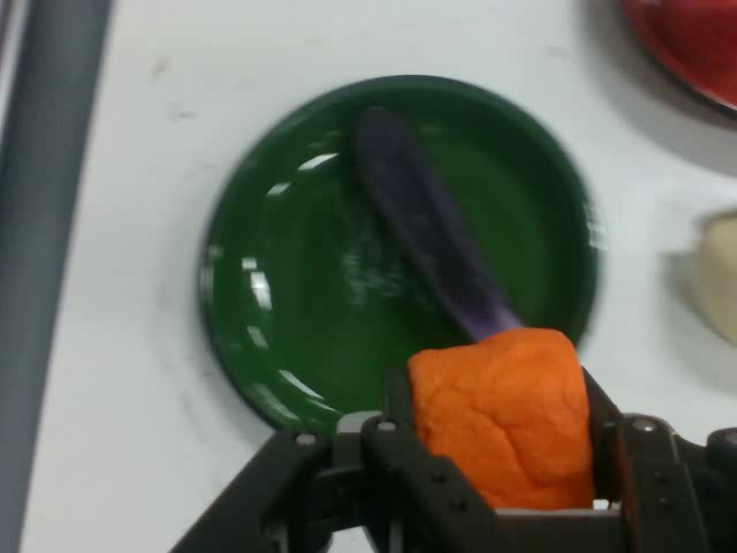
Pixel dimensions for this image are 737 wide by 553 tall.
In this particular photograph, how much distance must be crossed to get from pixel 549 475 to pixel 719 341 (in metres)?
0.259

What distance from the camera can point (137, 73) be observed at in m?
0.448

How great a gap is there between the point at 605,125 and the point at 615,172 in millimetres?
29

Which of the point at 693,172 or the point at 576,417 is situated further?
the point at 693,172

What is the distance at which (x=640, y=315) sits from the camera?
37.0cm

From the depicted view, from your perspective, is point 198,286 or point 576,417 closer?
point 576,417

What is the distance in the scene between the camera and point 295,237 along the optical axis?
404 mm

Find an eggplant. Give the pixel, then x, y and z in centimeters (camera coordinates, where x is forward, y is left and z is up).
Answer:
(432, 229), at (36.1, -3.3, 2.4)

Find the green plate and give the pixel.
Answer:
[264,346]

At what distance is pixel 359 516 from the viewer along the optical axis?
134 mm

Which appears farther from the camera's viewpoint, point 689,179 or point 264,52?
point 264,52

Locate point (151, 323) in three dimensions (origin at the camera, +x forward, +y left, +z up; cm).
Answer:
(40.8, 12.7, -2.8)

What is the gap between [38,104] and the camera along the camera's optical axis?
464 mm

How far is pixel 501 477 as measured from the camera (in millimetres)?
146

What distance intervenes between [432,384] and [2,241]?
382mm

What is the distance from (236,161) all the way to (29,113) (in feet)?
0.503

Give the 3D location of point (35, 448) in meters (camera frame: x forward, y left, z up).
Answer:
(0.408, 0.194, -0.100)

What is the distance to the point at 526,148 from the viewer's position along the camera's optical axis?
38.5 cm

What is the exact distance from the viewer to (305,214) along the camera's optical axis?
40.6cm
